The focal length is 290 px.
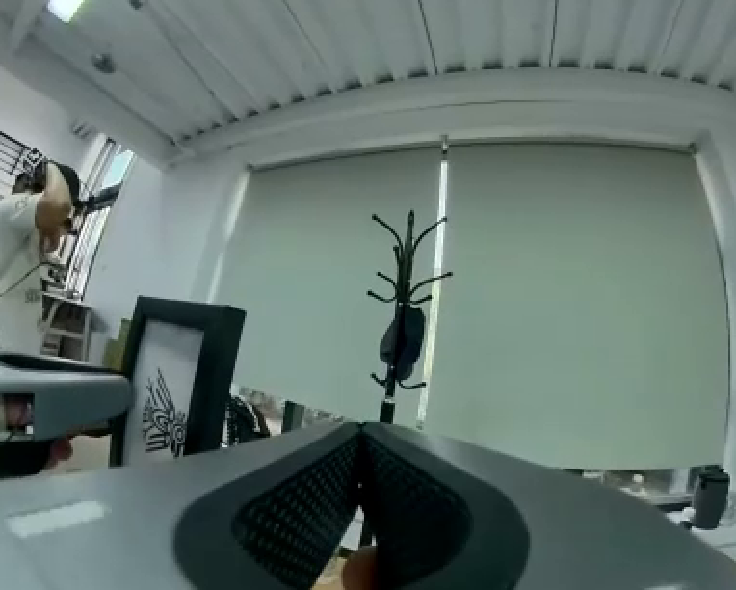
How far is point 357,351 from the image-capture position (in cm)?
165.7

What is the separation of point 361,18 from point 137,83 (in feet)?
6.526

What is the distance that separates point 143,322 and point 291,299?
175.2 centimetres

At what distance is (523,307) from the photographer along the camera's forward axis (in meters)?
1.404

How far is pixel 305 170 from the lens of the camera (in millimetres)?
2142

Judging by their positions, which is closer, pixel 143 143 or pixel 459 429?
pixel 459 429

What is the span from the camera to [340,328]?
172.6 cm

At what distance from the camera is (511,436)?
4.215ft

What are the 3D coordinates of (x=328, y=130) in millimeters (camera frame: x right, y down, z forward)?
(-288, -1219, 1947)

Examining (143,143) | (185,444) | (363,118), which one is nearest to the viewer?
(185,444)

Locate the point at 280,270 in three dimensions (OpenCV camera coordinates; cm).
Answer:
(-61.9, -16.8, 199.0)

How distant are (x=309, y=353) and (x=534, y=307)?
1.309 m

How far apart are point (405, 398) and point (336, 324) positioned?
588mm

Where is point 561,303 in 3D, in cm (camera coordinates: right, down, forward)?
(98.7, 5.3, 133.4)

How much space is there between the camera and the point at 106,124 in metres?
1.896

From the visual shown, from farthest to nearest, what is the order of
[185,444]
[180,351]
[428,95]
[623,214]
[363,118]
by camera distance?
1. [363,118]
2. [428,95]
3. [623,214]
4. [180,351]
5. [185,444]

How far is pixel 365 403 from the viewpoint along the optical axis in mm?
1575

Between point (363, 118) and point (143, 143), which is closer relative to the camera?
point (363, 118)

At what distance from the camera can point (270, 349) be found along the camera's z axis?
1.870 metres

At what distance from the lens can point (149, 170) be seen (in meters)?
2.887

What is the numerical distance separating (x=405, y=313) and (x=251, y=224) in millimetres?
1704

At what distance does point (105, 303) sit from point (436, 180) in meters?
3.592

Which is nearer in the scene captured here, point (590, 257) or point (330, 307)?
point (590, 257)
